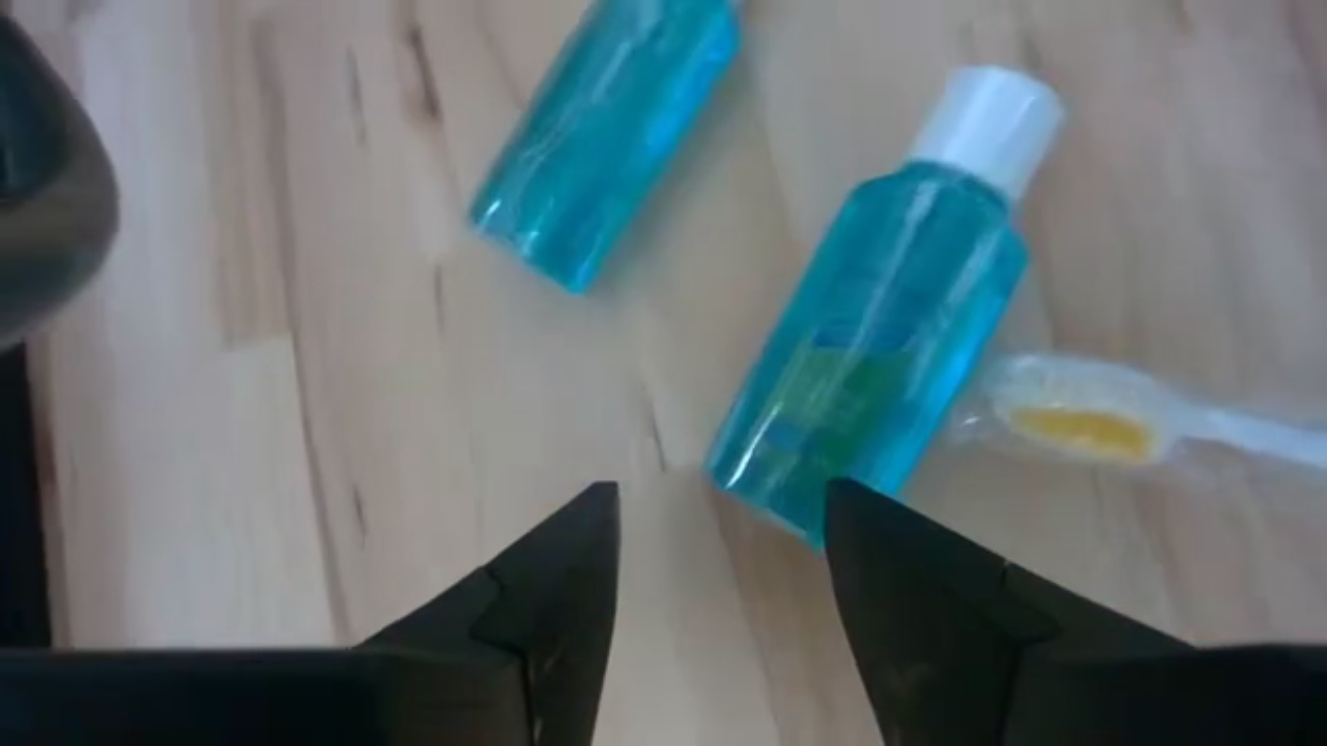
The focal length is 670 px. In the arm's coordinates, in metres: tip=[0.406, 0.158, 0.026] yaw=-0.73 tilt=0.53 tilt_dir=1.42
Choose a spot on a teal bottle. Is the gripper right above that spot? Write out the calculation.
Teal bottle: pixel (905, 291)
Spot straight below the gripper: (751, 488)
Gap right in the picture: about 0.029 m
Gap up in the picture: about 0.035 m
Picture right, in the arm's axes = (cos(yaw), sin(yaw)) = (cos(-0.73), sin(-0.73)) = (0.745, -0.667)
Picture up, in the arm's axes = (-sin(yaw), cos(yaw)) = (0.667, 0.745)
Move = gap right * picture right + gap up * picture up = 0.029 * (0.745, -0.667) + 0.035 * (0.667, 0.745) = (0.045, 0.007) m
Target = tip + move = (0.406, 0.158) + (0.045, 0.007) = (0.451, 0.165) m
Length of the move = sqrt(0.045^2 + 0.007^2) = 0.046 m
Lined up (within 0.02 m)? 0.046 >= 0.02, so no
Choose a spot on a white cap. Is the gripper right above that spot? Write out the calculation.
White cap: pixel (992, 127)
Spot straight below the gripper: (751, 488)
Gap right in the picture: about 0.045 m
Gap up in the picture: about 0.065 m
Picture right, in the arm's axes = (cos(yaw), sin(yaw)) = (cos(-0.73), sin(-0.73)) = (0.745, -0.667)
Picture up, in the arm's axes = (-sin(yaw), cos(yaw)) = (0.667, 0.745)
Move = gap right * picture right + gap up * picture up = 0.045 * (0.745, -0.667) + 0.065 * (0.667, 0.745) = (0.077, 0.018) m
Target = tip + move = (0.406, 0.158) + (0.077, 0.018) = (0.483, 0.176) m
Length of the move = sqrt(0.077^2 + 0.018^2) = 0.079 m
Lined up (within 0.02 m)? 0.079 >= 0.02, so no
